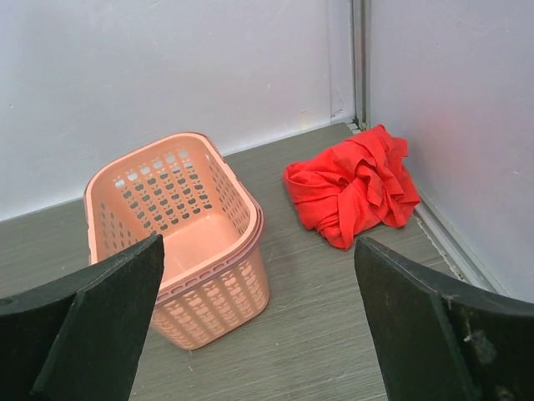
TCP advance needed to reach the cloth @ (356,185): 26.8 cm
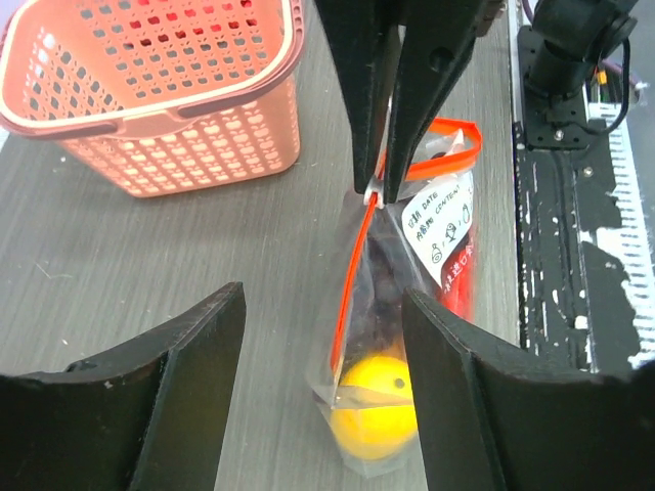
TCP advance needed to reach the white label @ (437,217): 9.4 cm
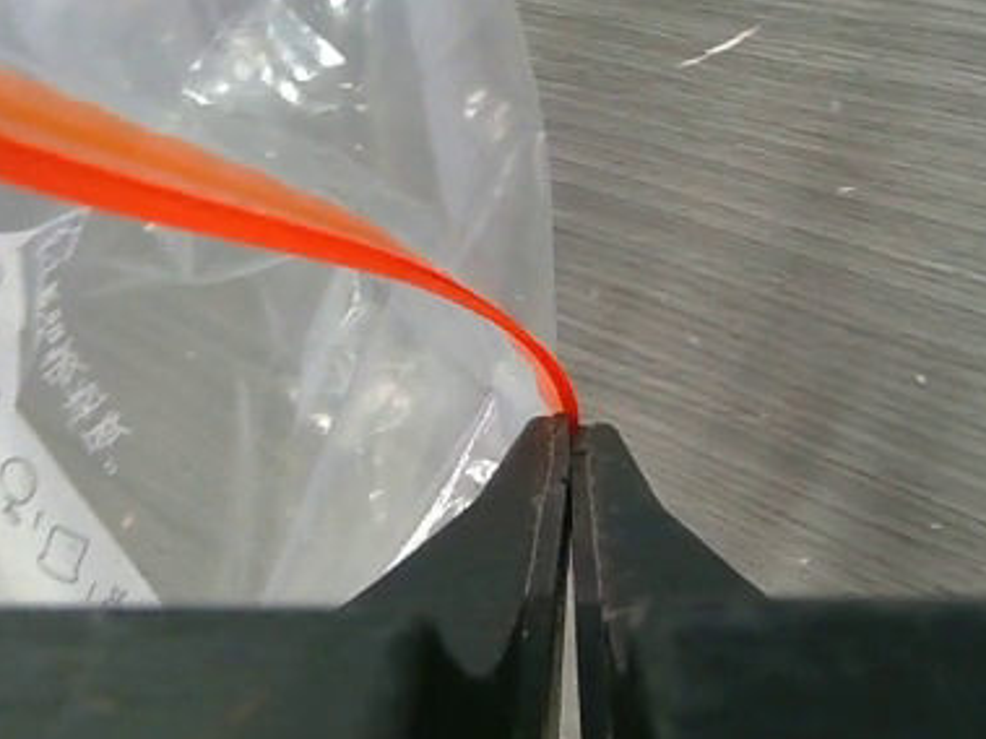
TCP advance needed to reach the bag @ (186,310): 15.6 cm
